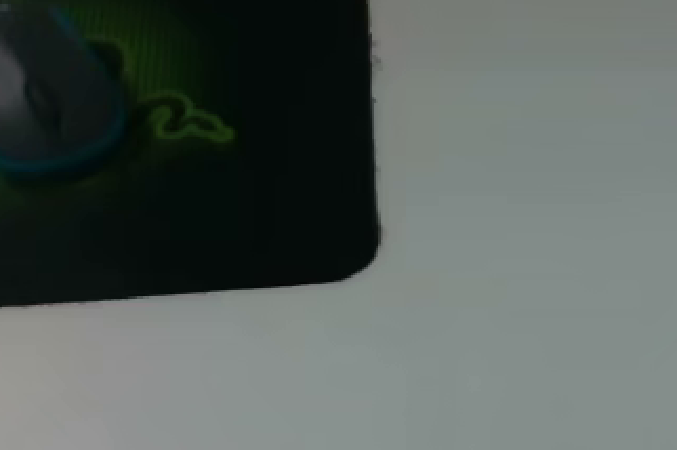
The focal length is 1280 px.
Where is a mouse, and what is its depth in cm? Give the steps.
Location: (40, 104)
Edges: (0, 1), (69, 170)
Size in pixels = sqrt((69 - 0)^2 + (170 - 1)^2) = 183 px
Real size ≈ 7.6 cm
Distance = focal length * real size / size in pixels = 1280 * 7.6 / 183 = 53.2 cm
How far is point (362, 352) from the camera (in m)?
0.464
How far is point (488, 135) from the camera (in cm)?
53.3
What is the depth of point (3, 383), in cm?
45.5
